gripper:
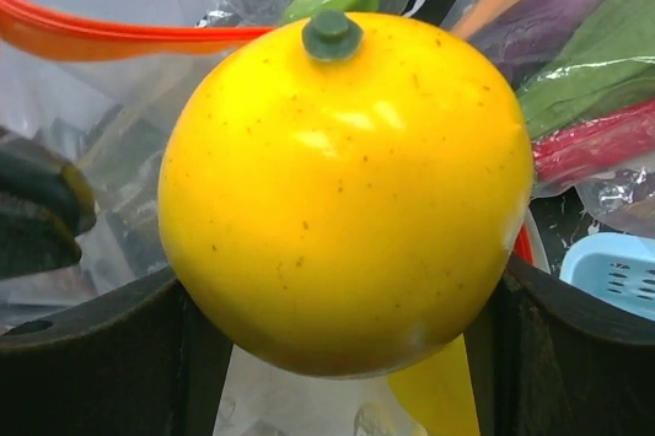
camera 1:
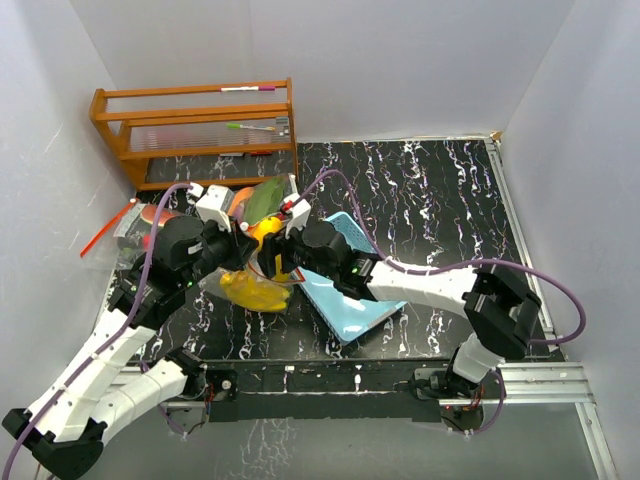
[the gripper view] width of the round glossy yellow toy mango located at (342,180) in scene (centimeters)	6.6
